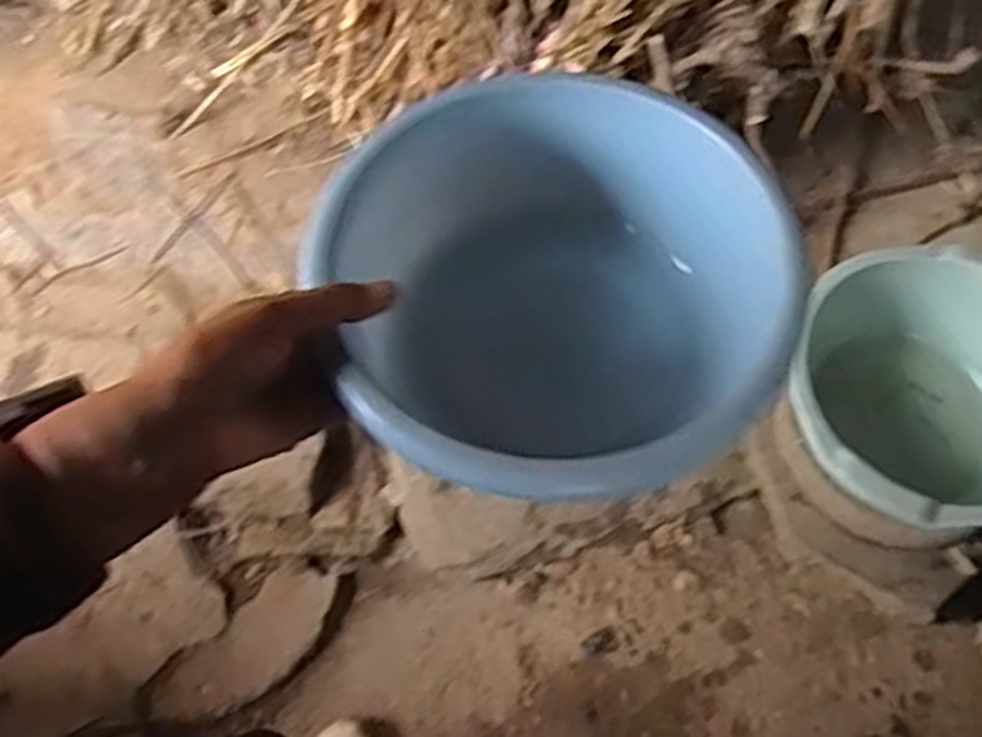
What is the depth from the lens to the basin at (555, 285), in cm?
53.1
